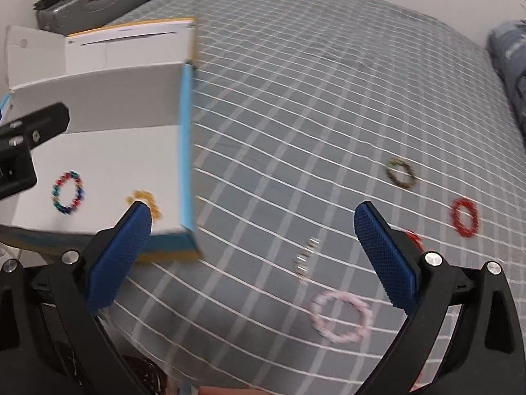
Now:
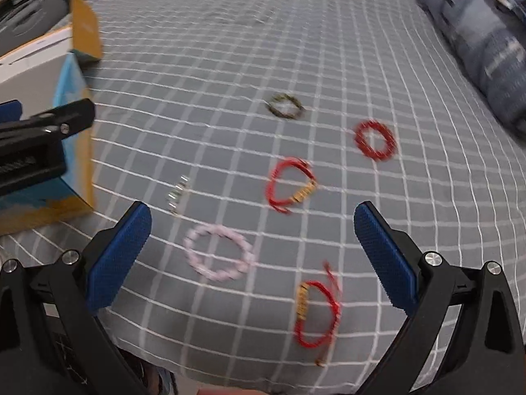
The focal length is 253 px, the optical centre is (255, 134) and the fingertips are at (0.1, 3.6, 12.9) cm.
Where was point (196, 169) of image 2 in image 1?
[325, 232]
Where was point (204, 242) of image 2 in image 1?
[329, 307]
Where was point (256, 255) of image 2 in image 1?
[373, 320]
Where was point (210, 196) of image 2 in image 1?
[338, 262]
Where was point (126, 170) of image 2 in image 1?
[245, 219]
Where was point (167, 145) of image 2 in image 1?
[294, 198]
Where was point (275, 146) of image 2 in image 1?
[394, 215]
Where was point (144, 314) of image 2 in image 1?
[259, 373]
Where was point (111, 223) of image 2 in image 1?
[224, 277]
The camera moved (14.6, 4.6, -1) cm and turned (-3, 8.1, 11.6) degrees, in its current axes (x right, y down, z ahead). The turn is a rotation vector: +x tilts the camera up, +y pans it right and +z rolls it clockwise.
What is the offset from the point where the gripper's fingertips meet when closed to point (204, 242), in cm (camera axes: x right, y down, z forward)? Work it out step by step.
Match in image 1: (329, 307)
Lens distortion: too large to triangulate
Depth ≈ 26.4 cm
Right of the camera ≈ -5.8 cm
Down from the camera ≈ 12.2 cm
Offset = (right, down, depth) − fingertips = (-5.8, 12.2, 26.4) − (0.1, 3.6, 12.9) = (-5.9, 8.6, 13.5) cm
Between the fingers? no
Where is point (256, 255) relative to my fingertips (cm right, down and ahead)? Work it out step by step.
Match in image 1: (373, 320)
Lens distortion: too large to triangulate
Depth ≈ 25.6 cm
Right of the camera ≈ 0.1 cm
Down from the camera ≈ 13.2 cm
Offset = (right, down, depth) − fingertips = (0.1, 13.2, 25.6) − (0.1, 3.6, 12.9) = (0.0, 9.6, 12.7) cm
Between the fingers? no
